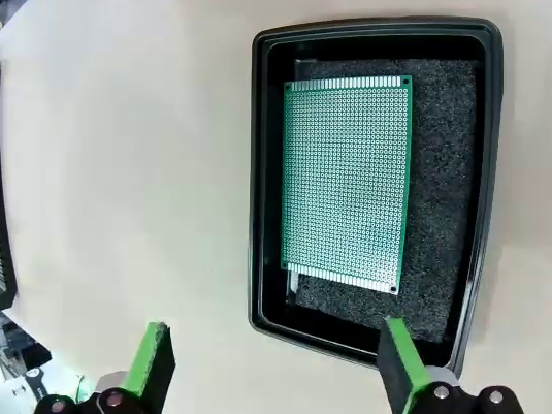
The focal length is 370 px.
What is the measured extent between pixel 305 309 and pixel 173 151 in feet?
0.531

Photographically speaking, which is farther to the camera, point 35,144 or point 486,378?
point 35,144

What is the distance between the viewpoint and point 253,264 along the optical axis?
0.231 meters

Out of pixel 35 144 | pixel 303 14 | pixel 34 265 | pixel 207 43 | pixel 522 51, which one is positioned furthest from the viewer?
pixel 34 265

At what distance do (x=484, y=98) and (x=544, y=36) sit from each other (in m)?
0.057

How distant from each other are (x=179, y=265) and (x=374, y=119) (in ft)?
0.664

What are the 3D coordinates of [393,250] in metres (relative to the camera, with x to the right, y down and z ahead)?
(0.066, 0.024, 0.201)

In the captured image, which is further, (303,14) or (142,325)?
(142,325)

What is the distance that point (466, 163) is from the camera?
173 mm

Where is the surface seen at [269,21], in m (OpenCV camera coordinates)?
(-0.003, -0.125, 0.229)

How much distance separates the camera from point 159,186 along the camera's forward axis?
30.7cm

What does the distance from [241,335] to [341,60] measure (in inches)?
8.36

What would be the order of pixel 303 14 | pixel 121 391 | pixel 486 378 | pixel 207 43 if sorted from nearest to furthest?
pixel 121 391 → pixel 486 378 → pixel 303 14 → pixel 207 43

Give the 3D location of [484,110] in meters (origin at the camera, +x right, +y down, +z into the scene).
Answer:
(0.101, -0.048, 0.157)

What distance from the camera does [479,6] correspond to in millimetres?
161

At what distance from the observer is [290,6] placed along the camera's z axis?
219mm

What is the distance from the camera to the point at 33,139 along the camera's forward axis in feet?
1.453

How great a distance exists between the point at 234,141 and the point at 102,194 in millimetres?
183

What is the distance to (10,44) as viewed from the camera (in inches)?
18.74

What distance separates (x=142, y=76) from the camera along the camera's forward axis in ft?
0.987

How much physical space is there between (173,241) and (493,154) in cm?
24.9

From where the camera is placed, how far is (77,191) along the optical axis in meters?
0.386

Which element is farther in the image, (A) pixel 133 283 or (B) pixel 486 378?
(A) pixel 133 283
